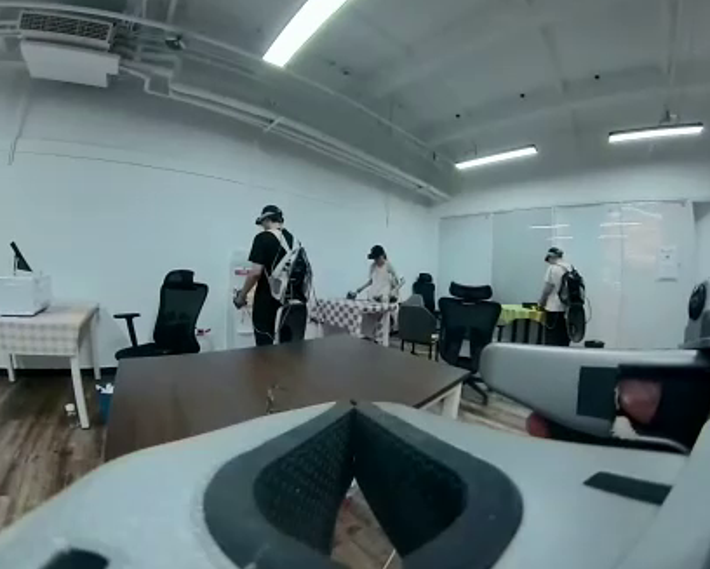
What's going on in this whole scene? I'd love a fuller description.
Three people wearing dark headgear are standing around a bright room with white walls, a wood-look floor and long ceiling lights, and at least two of them carry backpacks. There is a bare dark brown table in the middle, other tables with patterned or colored cloths around it, and several dark office chairs. A pale gripper with dark textured fingers fills the foreground.
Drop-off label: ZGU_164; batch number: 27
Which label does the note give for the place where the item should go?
The drop-off label is ZGU_164.
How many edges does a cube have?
Twelve edges
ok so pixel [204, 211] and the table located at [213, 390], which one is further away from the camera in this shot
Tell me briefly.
The more distant is pixel [204, 211].
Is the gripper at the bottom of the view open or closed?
It looks partly open, with the fingers spread toward the bottom and close together at the far end.
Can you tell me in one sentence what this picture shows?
It shows a white-walled room seen from just behind a gripper, with three people in dark headgear standing near tables and office chairs.
